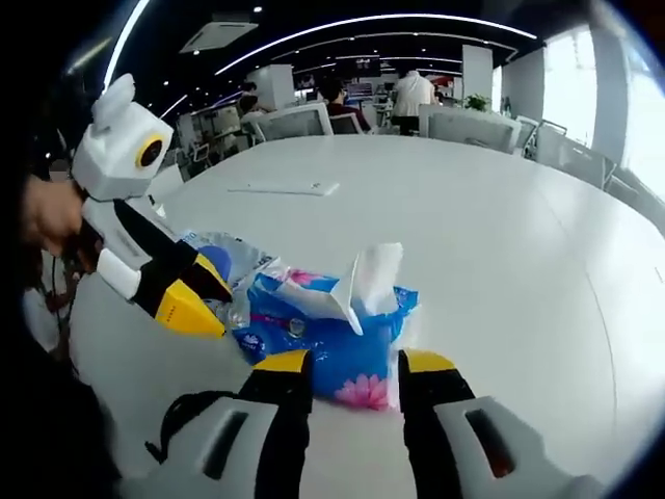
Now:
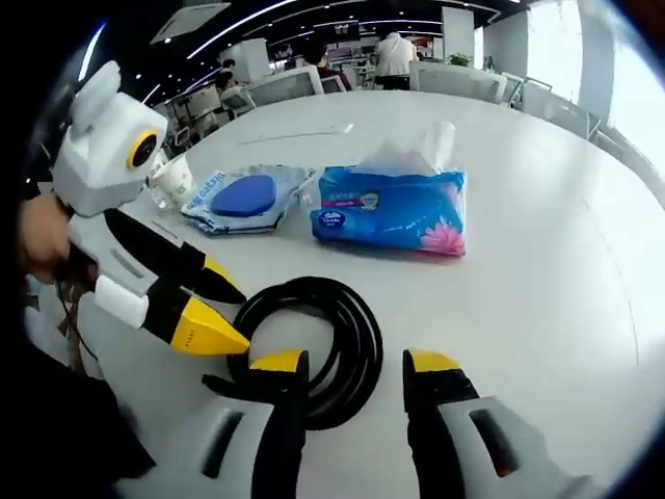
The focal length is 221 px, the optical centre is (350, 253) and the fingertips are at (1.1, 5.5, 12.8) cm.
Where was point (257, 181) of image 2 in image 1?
[218, 253]
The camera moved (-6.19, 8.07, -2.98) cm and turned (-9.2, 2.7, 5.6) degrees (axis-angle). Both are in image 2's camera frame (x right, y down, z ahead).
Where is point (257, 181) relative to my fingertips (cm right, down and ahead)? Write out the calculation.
Same point in image 1: (218, 253)
Lens distortion: too large to triangulate
Depth by eye ≈ 28.3 cm
Right of the camera ≈ -13.3 cm
Down from the camera ≈ -10.3 cm
From the fingertips = (right, down, depth) − fingertips = (-13.3, -10.3, 28.3) − (1.1, 5.5, 12.8) = (-14.4, -15.8, 15.5) cm
Between the fingers? no
